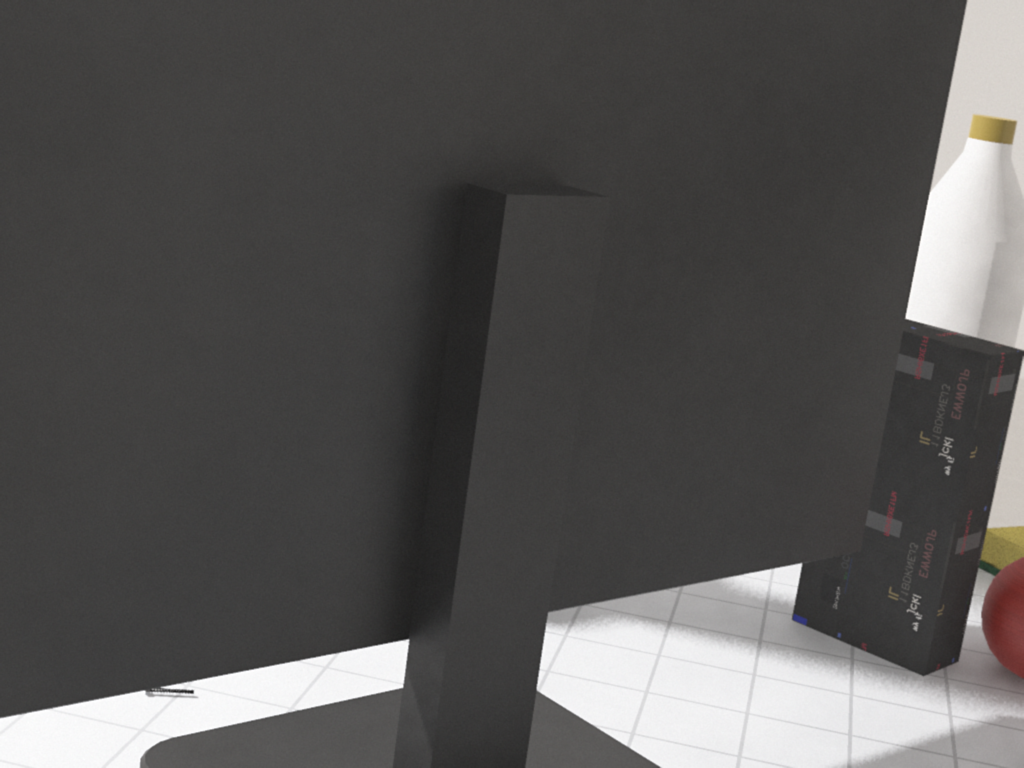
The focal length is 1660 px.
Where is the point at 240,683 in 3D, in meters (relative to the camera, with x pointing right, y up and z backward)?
(-0.137, -0.151, -0.837)

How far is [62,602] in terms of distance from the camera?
594mm

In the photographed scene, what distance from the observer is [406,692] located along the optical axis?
70.9 cm

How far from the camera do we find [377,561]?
0.685 m

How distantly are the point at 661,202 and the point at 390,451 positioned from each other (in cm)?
16.9

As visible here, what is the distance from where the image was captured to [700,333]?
775mm

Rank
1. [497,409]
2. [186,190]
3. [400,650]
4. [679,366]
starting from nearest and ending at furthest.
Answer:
[186,190], [497,409], [679,366], [400,650]

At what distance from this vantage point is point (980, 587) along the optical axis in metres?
1.138

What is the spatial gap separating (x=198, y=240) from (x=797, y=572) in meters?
0.634

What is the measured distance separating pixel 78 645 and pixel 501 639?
18.5 centimetres

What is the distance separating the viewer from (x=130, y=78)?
1.825 ft

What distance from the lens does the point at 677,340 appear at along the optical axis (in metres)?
0.766

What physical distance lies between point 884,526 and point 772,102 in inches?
12.48

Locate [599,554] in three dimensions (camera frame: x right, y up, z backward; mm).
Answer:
(41, -79, -771)

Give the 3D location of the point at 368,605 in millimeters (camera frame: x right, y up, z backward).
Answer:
(-59, -92, -688)

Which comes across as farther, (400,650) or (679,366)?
(400,650)

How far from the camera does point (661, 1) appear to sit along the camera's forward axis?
0.702m

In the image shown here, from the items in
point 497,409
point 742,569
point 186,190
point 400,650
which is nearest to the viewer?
point 186,190

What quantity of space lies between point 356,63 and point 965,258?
2.043 ft

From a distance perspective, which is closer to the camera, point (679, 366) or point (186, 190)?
point (186, 190)

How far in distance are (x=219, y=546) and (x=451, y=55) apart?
20.8cm

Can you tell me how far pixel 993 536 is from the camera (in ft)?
3.826
